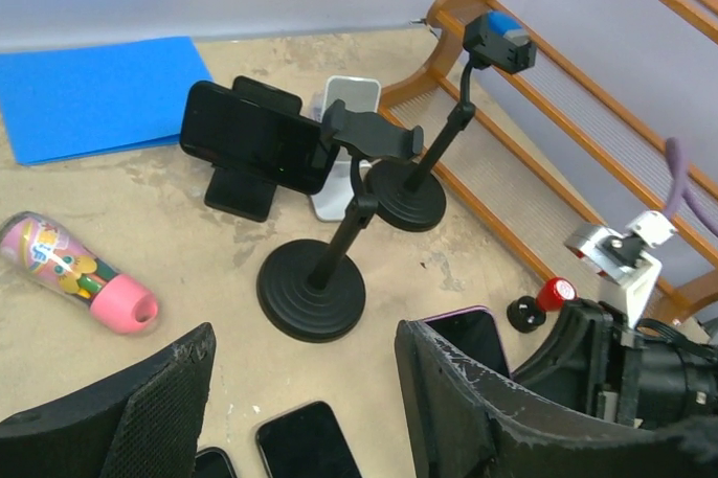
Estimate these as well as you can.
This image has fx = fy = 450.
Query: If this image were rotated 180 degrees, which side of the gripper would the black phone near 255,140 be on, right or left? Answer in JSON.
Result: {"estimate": "right"}
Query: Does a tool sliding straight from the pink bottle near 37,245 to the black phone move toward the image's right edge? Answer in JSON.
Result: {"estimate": "yes"}
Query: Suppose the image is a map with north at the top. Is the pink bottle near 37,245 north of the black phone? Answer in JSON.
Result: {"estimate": "no"}
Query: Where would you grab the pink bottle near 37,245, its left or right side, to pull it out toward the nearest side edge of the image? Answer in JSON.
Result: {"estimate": "left"}
